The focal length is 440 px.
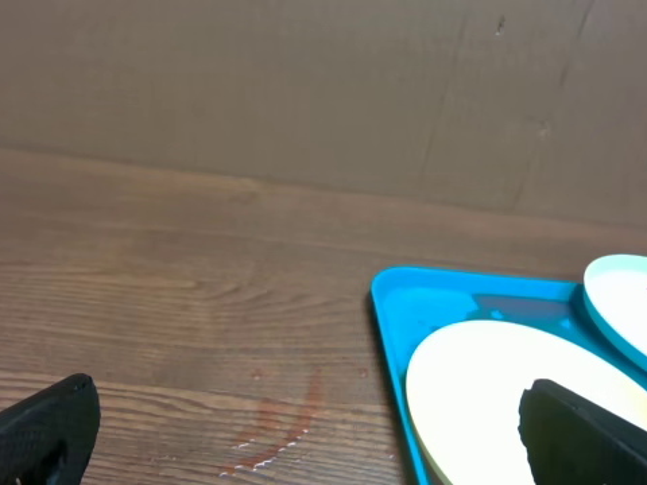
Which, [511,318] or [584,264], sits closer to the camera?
[511,318]

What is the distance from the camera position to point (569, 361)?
13.49 inches

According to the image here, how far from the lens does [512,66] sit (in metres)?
0.557

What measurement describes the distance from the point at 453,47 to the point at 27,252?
52.4 cm

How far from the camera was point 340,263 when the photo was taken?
457 millimetres

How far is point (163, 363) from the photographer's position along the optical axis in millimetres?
308

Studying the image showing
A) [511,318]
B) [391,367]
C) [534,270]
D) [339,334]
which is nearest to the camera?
[391,367]

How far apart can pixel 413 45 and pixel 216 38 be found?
244 mm

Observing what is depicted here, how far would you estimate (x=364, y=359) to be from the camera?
1.123ft

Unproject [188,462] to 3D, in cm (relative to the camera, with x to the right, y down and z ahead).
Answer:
(-7.8, 12.7, 24.8)

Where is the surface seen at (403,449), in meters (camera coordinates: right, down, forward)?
(0.051, 0.131, 0.277)

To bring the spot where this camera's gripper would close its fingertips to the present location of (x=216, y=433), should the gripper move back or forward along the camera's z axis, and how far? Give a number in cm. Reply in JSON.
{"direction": "forward", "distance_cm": 17.2}

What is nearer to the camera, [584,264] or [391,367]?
[391,367]

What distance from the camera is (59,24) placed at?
0.529 m

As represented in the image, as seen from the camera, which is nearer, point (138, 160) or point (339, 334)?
point (339, 334)

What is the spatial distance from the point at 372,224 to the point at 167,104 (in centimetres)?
31.3

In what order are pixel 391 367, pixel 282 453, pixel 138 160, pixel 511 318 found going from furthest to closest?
1. pixel 138 160
2. pixel 511 318
3. pixel 391 367
4. pixel 282 453

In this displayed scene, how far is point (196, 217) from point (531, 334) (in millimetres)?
358

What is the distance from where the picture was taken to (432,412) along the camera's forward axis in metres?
0.288

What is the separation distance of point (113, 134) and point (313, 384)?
0.469 metres

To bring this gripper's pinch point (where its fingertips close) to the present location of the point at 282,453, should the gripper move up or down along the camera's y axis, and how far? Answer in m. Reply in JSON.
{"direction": "down", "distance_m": 0.093}

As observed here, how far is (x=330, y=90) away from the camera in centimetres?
56.7

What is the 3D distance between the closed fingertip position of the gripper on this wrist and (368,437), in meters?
0.209

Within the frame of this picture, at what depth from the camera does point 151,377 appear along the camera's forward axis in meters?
0.296

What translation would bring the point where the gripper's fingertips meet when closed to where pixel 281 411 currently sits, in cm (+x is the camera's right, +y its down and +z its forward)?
(-2.5, 7.8, 19.3)

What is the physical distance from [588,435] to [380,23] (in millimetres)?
547

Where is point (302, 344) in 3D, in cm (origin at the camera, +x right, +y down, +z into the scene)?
(-1.7, 8.1, 34.7)
